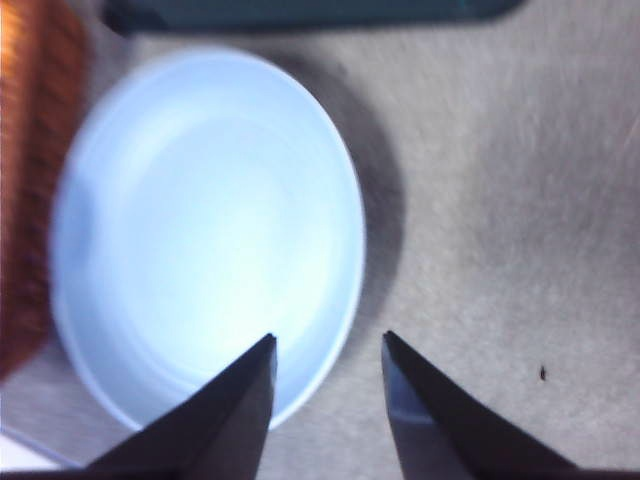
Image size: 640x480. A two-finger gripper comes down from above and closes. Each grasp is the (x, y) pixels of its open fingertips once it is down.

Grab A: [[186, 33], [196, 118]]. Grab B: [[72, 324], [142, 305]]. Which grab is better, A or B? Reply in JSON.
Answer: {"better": "A", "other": "blocked"}

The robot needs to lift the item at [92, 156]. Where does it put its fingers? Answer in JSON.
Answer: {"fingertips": [[219, 97], [224, 44]]}

